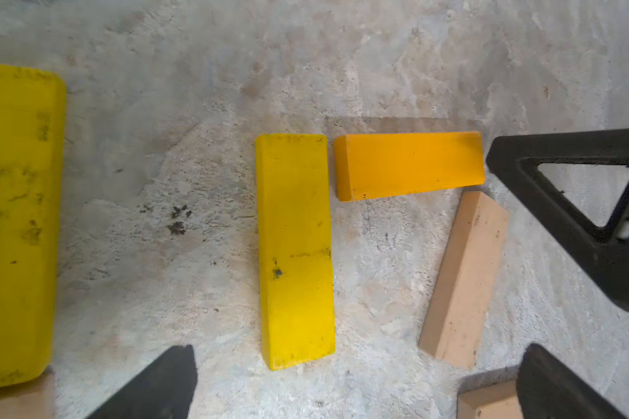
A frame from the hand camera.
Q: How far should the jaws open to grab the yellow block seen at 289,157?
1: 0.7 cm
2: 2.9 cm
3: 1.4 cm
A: 2
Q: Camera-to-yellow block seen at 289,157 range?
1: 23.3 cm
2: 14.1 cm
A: 2
